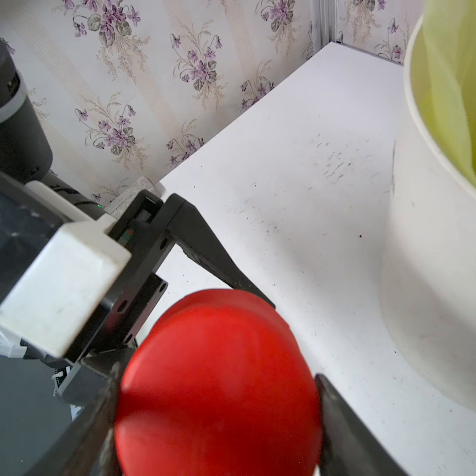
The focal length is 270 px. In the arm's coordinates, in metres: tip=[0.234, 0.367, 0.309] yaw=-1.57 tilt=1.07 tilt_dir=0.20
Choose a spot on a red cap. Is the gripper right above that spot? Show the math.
Red cap: pixel (217, 410)
Spot straight below the gripper: (221, 389)
Offset right in the image ≈ 0.005 m
Offset up in the image ≈ -0.006 m
Image right, in the arm's axes = (cos(yaw), sin(yaw)) = (cos(-1.57), sin(-1.57)) = (0.001, -1.000)
Image up, in the arm's axes = (-sin(yaw), cos(yaw)) = (1.000, 0.001)
Move = offset right · image right + offset up · image up = 0.005 · (0.001, -1.000) + (-0.006) · (1.000, 0.001) = (-0.006, -0.005) m
New position = tip + move = (0.234, 0.367) + (-0.006, -0.005) = (0.228, 0.362) m
Length of the move = √((-0.006)² + (-0.005)²) = 0.008 m
Lined up (within 0.02 m)? 0.008 < 0.02, so yes
